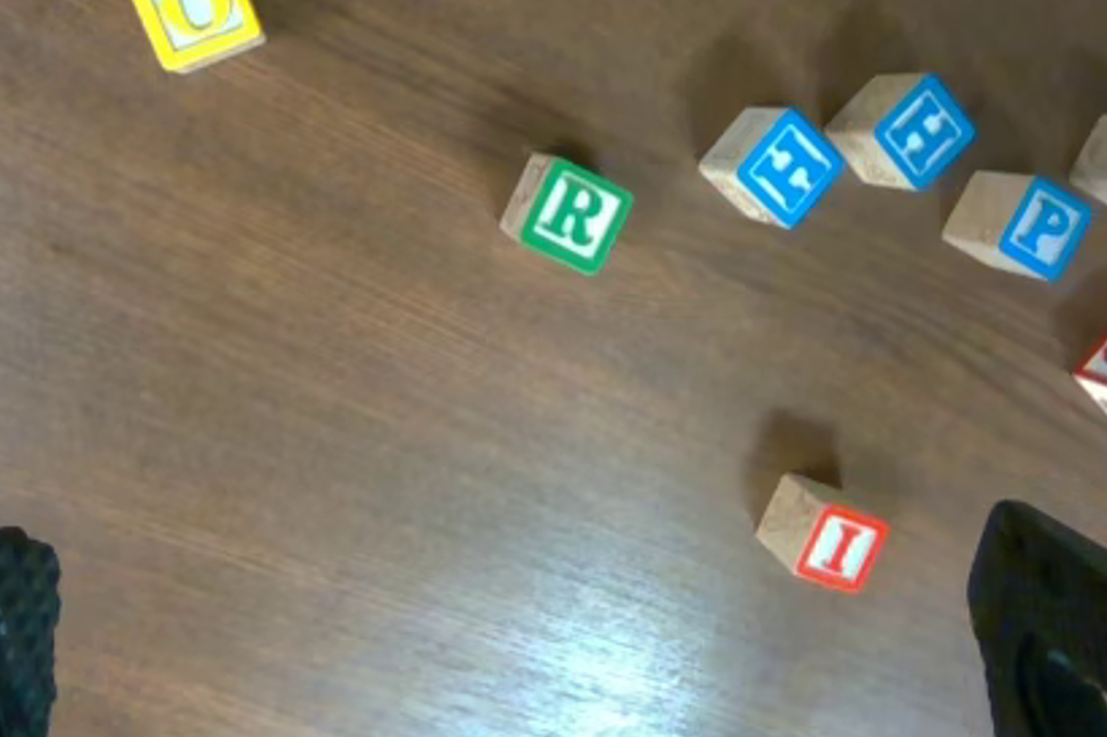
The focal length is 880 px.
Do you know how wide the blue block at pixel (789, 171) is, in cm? About 3.1 cm, judging by the image.
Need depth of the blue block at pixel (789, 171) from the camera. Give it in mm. Its depth is about 297 mm.
